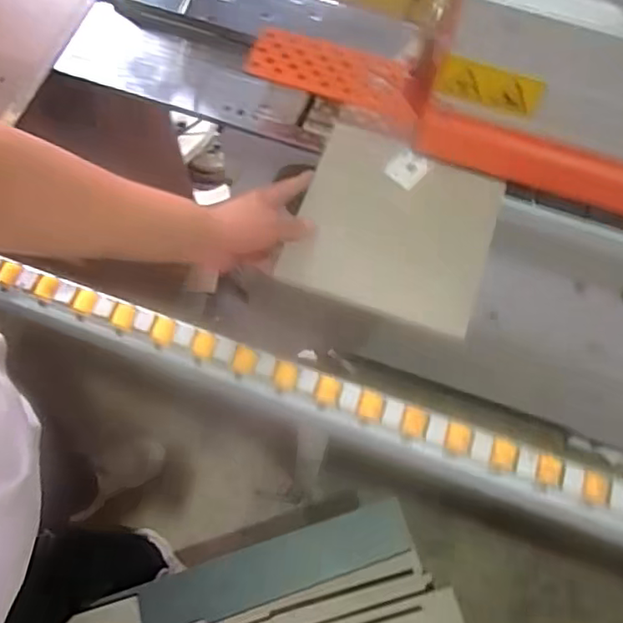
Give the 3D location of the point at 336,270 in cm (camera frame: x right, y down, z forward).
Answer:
(3.4, -5.5, 79.7)

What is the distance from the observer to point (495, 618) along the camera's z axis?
1.318 m

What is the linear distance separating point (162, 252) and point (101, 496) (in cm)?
88.0

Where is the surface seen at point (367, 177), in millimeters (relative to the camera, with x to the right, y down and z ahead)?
(69, -167, 738)

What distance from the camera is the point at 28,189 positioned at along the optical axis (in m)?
0.483

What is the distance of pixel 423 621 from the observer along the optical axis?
43.95 inches

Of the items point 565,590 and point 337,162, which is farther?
point 565,590

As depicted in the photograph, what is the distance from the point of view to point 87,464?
4.333 ft

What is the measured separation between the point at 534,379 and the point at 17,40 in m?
1.056

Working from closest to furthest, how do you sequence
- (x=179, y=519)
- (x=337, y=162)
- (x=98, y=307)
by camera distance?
(x=98, y=307) → (x=337, y=162) → (x=179, y=519)

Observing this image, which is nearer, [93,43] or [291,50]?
[291,50]

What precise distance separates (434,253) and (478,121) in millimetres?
170

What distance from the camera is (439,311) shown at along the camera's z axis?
77.7 centimetres

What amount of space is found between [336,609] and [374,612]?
6.1 cm

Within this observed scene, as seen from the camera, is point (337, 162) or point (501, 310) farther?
point (501, 310)

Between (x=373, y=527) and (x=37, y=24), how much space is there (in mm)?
959

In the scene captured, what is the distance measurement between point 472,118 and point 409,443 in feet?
1.221

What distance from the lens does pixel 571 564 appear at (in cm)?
141.4

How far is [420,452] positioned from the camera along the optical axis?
26.07 inches

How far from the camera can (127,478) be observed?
1311mm

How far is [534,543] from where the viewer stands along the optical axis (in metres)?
1.443

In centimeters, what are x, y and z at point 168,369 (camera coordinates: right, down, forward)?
(-34.1, 13.8, 140.9)

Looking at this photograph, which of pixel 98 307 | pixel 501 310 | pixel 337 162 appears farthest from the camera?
pixel 501 310
